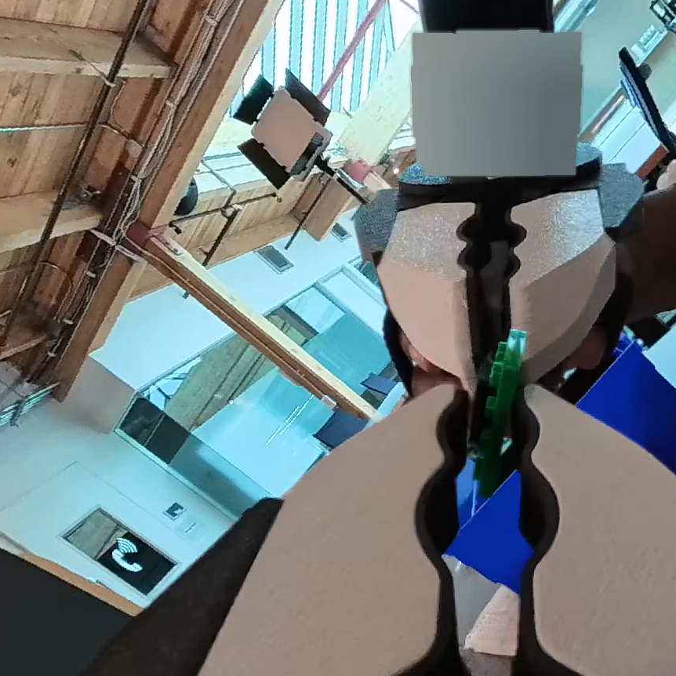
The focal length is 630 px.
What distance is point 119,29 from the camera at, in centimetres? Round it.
468 centimetres.
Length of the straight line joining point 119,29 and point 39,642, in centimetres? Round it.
476 centimetres.
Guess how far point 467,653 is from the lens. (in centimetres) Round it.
54 centimetres.
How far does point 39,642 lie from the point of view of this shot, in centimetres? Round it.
49 centimetres.
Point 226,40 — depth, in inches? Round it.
183 inches.
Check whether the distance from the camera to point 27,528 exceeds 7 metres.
No.
